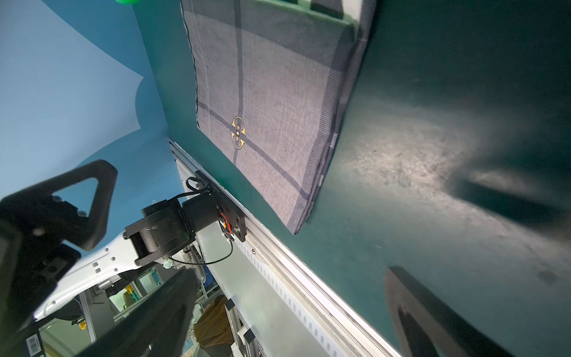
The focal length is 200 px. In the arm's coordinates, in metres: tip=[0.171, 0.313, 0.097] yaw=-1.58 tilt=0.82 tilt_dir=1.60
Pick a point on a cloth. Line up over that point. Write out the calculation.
Cloth: at (278, 53)
Spot straight below the gripper: (373, 204)
Error right in the image ≈ -0.095 m
Error up in the image ≈ 0.093 m
Image right, in the arm's axes = (cos(yaw), sin(yaw)) = (cos(-1.58), sin(-1.58)) = (-0.009, -1.000)
Image up, in the arm's axes = (-sin(yaw), cos(yaw)) = (1.000, -0.009)
Move = error right × image right + error up × image up = -0.095 × (-0.009, -1.000) + 0.093 × (1.000, -0.009) = (0.094, 0.094) m
New position = tip + move = (0.171, 0.313) + (0.094, 0.094) = (0.265, 0.407) m
Distance to move = √(0.094² + 0.094²) = 0.133 m
Already lined up (within 0.02 m)? 0.133 ≥ 0.02, so no
